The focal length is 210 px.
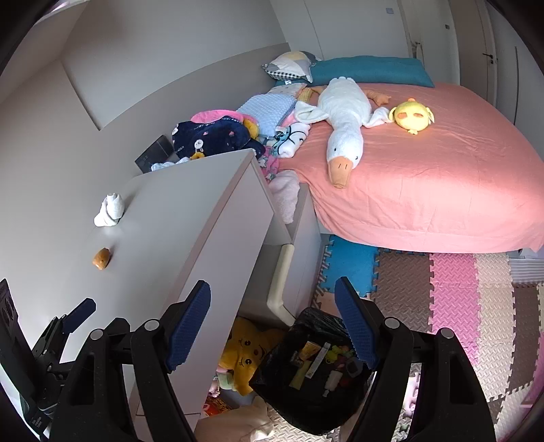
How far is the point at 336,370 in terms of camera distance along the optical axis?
637 millimetres

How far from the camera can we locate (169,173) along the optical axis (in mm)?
461

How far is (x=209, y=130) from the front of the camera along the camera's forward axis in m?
0.607

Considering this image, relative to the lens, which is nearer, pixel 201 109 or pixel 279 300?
pixel 279 300

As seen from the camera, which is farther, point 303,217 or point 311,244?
point 311,244

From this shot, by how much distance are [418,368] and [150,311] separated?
0.910m

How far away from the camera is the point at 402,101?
34.84 inches

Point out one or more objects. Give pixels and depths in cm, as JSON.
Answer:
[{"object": "black trash bag", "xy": [320, 373], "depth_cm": 65.1}]

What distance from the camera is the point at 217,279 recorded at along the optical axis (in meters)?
0.314

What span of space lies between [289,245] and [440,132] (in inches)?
34.84

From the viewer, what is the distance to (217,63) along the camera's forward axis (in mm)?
882

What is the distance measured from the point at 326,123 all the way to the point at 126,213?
0.925 meters

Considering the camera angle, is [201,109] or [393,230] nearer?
[393,230]

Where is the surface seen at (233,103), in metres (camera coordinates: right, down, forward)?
(-0.231, -0.746, 1.064)

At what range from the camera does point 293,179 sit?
0.733 m

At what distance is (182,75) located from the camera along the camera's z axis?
2.296 ft

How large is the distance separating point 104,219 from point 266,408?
89.3cm

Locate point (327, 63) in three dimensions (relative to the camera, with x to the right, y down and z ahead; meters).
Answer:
(0.474, -1.407, 1.314)
